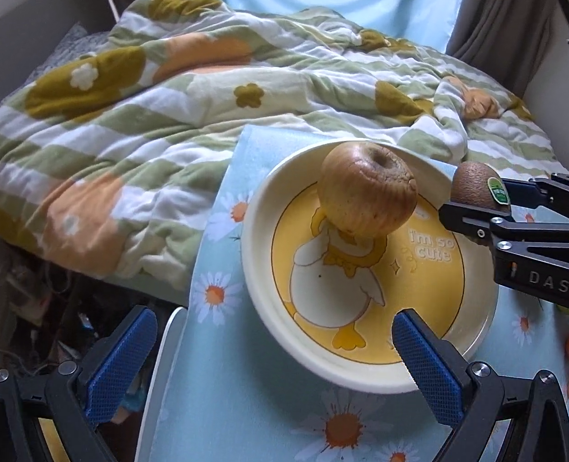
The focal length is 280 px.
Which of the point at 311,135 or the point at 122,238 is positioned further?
the point at 122,238

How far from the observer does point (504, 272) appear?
9.7 centimetres

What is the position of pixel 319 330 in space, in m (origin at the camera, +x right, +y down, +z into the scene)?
(0.023, 0.066, 0.176)

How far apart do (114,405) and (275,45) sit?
0.835 metres

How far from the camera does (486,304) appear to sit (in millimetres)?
162

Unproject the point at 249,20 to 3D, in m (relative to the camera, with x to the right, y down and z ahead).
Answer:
(-0.088, -0.564, 0.590)

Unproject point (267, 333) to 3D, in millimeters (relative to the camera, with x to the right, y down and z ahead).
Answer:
(-11, 69, 181)

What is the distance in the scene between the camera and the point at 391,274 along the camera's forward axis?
199 millimetres

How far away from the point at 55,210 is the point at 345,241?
563 mm

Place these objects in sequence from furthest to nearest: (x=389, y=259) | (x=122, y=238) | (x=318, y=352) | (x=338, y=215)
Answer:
(x=122, y=238), (x=389, y=259), (x=338, y=215), (x=318, y=352)

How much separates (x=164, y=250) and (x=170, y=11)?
760 mm

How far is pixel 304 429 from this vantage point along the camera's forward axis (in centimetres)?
14.8

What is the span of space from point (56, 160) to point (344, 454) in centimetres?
68.4

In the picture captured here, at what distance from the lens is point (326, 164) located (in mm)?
183

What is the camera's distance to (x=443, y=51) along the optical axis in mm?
1089

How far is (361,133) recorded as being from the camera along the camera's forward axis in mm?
548

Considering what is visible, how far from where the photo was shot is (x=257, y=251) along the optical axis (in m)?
0.179

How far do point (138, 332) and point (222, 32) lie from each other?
2.446ft

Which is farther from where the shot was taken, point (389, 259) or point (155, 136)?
point (155, 136)

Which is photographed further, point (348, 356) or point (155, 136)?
point (155, 136)

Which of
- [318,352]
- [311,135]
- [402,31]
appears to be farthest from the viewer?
[402,31]

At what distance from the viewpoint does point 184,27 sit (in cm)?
62.6

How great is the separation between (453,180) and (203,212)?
350 mm
